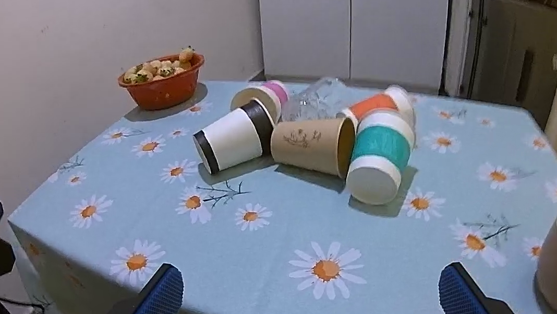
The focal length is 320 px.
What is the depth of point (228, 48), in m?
1.440
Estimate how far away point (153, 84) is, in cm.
51.1
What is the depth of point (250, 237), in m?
0.307
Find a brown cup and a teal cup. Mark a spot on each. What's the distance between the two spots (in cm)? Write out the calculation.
Brown cup: pixel (313, 143), depth ≈ 35.1 cm
Teal cup: pixel (380, 162), depth ≈ 30.8 cm
Gap across the image ≈ 6.9 cm
Depth gap = 35.1 - 30.8 = 4.3 cm
Straight-line distance = √(gap across the image² + depth gap²) = √(6.9² + 4.3²) = 8.1 cm
